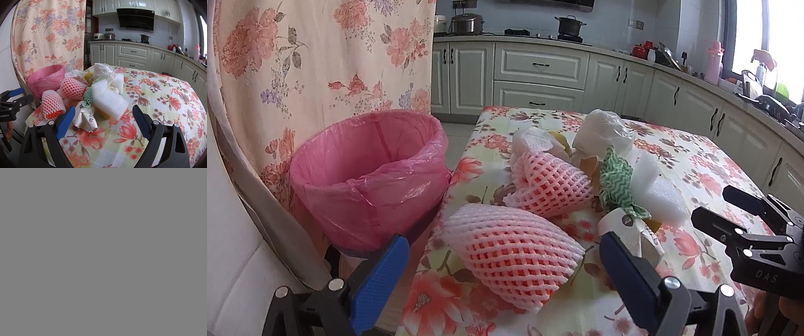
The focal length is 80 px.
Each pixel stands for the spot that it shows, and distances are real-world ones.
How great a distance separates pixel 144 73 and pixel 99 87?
38.9 cm

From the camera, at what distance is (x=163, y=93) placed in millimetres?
293

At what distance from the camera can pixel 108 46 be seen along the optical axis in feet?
5.654

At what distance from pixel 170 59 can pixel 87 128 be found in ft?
6.134

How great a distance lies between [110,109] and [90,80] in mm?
156

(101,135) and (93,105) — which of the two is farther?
(93,105)

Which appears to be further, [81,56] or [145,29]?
[145,29]

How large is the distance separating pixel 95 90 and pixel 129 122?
130 millimetres

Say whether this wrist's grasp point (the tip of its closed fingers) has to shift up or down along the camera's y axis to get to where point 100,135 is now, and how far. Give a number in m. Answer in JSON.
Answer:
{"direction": "down", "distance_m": 0.087}

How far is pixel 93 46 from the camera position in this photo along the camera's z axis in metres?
1.891

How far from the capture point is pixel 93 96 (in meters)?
0.193

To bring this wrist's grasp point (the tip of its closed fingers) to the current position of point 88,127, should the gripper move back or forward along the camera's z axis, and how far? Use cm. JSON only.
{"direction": "forward", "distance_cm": 3.9}

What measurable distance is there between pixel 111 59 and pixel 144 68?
80.8cm

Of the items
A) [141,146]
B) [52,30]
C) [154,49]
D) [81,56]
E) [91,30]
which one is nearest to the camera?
[141,146]

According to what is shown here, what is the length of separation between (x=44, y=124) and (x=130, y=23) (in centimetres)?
231.9

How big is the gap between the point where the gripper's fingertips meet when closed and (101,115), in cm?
10.9

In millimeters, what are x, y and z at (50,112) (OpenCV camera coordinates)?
(-149, 76, 177)

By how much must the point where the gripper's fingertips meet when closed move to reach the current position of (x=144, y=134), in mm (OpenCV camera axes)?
(44, 18, -61)

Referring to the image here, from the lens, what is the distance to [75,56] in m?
0.708

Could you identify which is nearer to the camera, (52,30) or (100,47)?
(52,30)

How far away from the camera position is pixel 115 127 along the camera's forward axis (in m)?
0.189

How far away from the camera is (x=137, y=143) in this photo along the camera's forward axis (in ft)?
0.469

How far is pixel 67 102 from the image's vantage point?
0.891ft

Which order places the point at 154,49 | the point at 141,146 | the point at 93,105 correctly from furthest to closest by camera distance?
the point at 154,49
the point at 93,105
the point at 141,146

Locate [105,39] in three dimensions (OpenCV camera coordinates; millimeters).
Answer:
(48, -1161, 1766)

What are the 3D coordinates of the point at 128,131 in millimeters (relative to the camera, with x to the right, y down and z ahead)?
(64, 119, 175)
